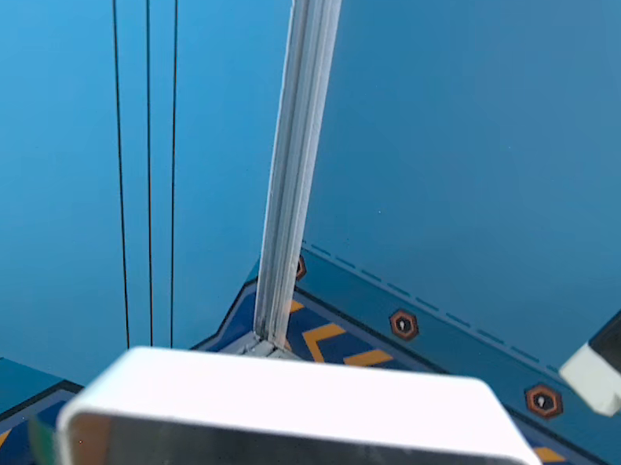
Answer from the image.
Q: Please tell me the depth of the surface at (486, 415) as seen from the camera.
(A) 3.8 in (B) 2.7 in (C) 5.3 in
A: B
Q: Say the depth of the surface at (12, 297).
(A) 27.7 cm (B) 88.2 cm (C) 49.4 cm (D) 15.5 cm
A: C
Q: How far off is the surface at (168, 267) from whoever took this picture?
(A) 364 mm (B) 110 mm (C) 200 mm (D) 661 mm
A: D
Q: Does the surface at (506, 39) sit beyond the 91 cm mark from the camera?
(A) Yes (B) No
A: B
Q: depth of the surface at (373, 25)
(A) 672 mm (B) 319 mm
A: A
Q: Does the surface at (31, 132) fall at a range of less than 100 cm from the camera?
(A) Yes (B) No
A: A
